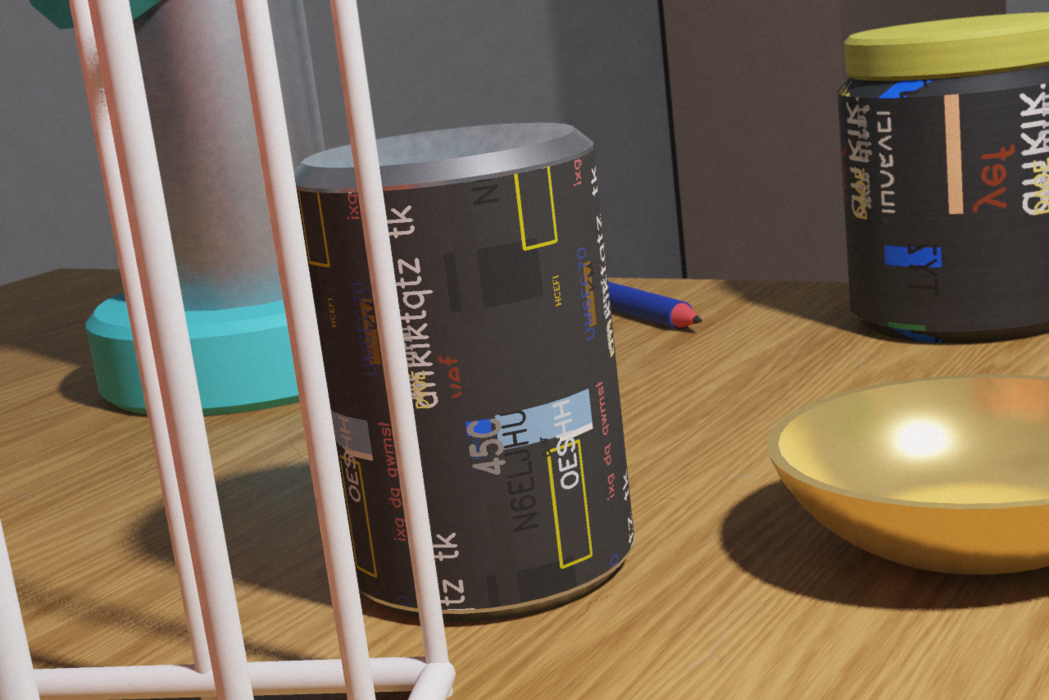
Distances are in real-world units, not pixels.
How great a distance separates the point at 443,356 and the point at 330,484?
0.085 meters

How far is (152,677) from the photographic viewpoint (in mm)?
322

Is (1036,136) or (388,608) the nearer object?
(388,608)

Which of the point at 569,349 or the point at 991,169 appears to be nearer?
the point at 569,349

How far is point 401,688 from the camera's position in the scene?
1.024 ft

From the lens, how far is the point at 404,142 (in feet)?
1.195

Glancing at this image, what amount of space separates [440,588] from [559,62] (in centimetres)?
343.8

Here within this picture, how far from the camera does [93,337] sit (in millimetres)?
568

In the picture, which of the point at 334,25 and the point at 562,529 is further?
the point at 562,529

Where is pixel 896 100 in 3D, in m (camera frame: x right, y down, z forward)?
(0.130, -0.087, 0.510)

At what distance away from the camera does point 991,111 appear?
49.8 centimetres

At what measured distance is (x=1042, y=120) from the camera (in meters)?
0.501

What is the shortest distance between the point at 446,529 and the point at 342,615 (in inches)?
3.42

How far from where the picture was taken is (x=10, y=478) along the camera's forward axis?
502mm

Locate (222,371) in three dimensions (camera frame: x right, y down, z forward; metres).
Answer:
(-0.112, 0.008, 0.541)

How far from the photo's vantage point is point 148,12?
1.763 ft

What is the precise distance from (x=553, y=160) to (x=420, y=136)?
0.058 metres
